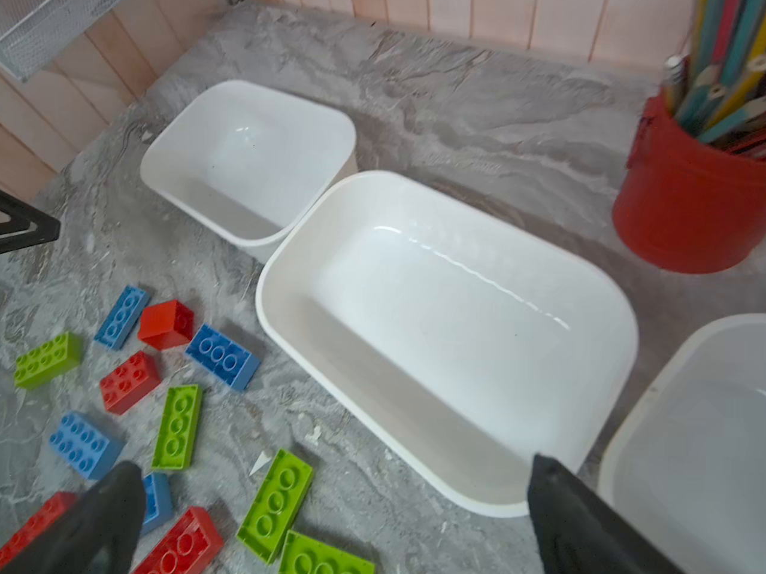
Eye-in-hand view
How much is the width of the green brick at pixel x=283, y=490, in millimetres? It's about 35mm across.
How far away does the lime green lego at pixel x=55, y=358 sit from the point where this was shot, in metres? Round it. The camera is 0.42m from the lime green lego at pixel x=55, y=358.
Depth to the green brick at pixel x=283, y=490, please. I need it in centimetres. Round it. The green brick at pixel x=283, y=490 sits about 30cm away.
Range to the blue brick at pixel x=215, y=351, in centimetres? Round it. It's 37cm away.
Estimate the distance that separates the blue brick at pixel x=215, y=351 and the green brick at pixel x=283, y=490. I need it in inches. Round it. Somewhere around 5in.
